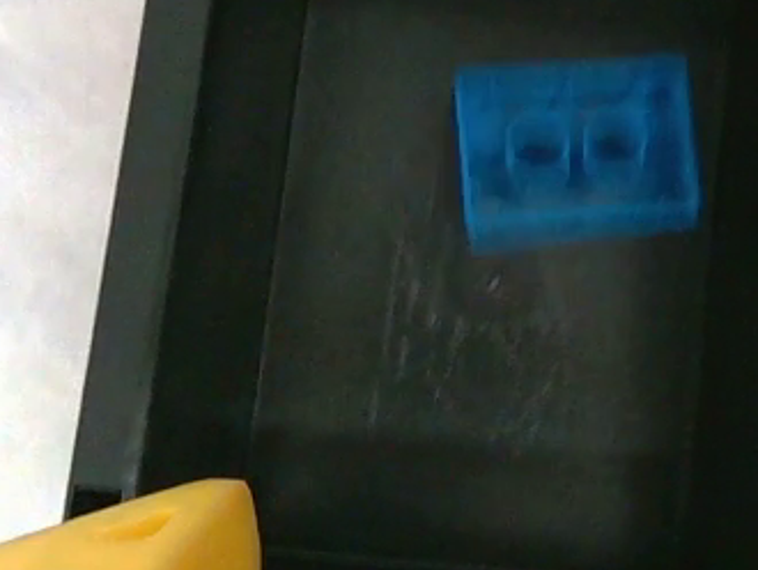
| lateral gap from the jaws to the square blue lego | 1.3 cm to the right |
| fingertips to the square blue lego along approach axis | 11.2 cm |
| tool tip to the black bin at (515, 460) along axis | 8.8 cm |
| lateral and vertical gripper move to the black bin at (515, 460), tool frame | 0.1 cm to the right, 7.2 cm down |
